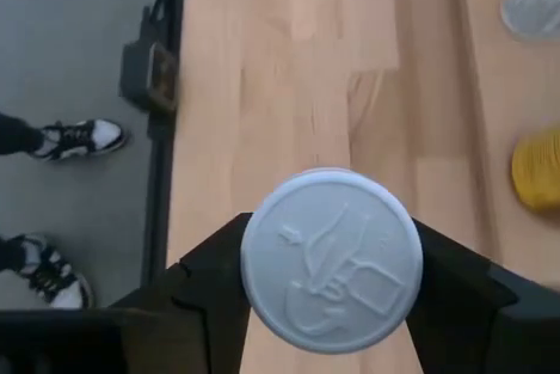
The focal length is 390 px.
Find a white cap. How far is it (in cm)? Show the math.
Pixel: (331, 240)
Edge pixels: (266, 197), (396, 327)
Size in the image = √((396 − 266)² + (327 − 197)²) = 184 px
Physical size ≈ 3.7 cm
Depth = focal length × physical size ÷ size in the image = 390 × 3.7 ÷ 184 = 7.8 cm
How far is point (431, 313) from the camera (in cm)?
8.1
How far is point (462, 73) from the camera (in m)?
0.319
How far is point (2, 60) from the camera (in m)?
1.403
